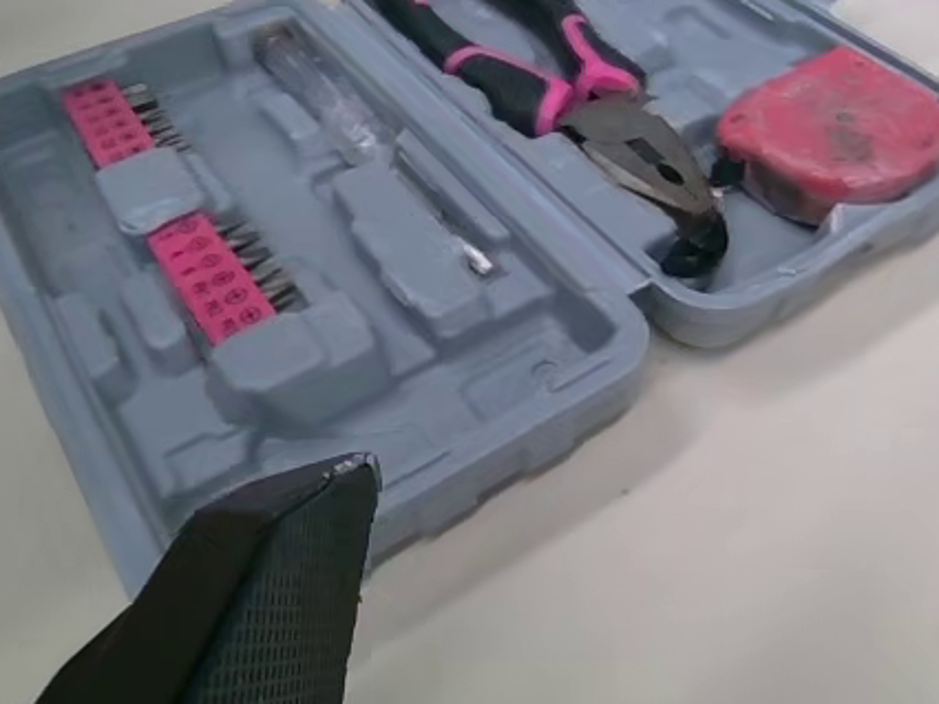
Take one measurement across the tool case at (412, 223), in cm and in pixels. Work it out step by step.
Real size ≈ 24.4 cm
Opposite edges: (33, 383), (858, 36)
Size in the image = √((858 - 33)² + (383 - 36)²) = 895 px
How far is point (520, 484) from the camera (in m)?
0.190
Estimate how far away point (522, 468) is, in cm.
18.6
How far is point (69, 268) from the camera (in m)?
0.219
